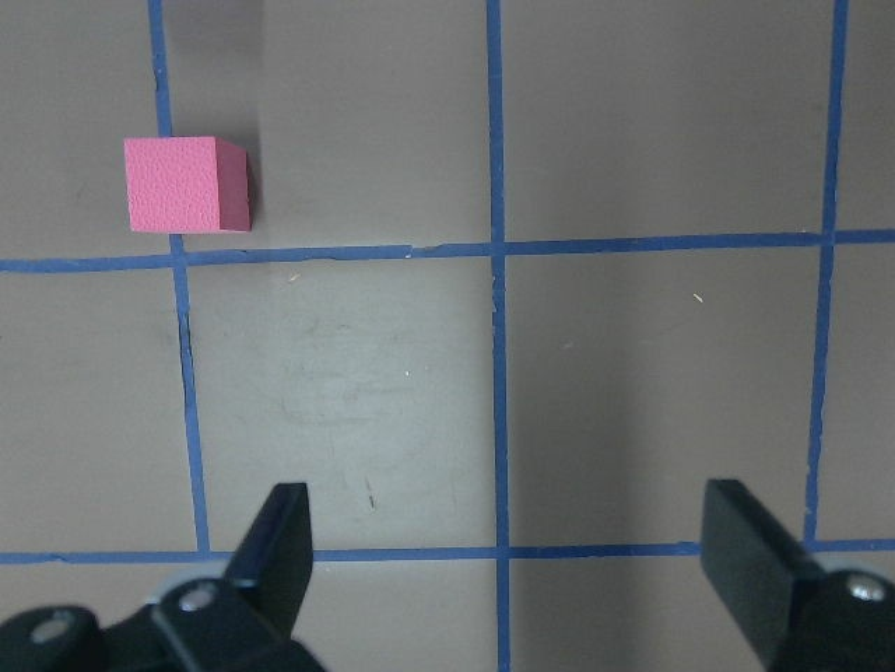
- width across the pinkish-red block: 7.7 centimeters
- the pinkish-red block camera distance: 42.4 centimeters
